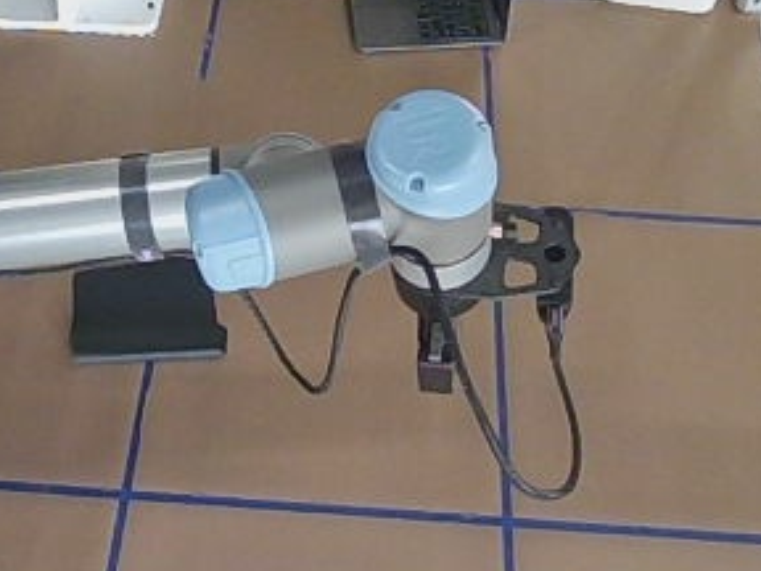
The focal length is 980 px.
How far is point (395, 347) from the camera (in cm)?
112.2
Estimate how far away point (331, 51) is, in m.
1.395
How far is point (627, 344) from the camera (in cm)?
112.5
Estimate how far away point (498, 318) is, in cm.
114.5
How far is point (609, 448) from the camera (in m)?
1.055
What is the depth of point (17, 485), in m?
1.031
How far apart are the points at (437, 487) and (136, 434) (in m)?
0.328
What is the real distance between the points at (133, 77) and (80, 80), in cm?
7.3
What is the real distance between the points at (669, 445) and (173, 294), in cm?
58.3
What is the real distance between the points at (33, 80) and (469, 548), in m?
0.847
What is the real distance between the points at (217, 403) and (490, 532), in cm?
32.1
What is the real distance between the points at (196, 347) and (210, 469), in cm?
14.1
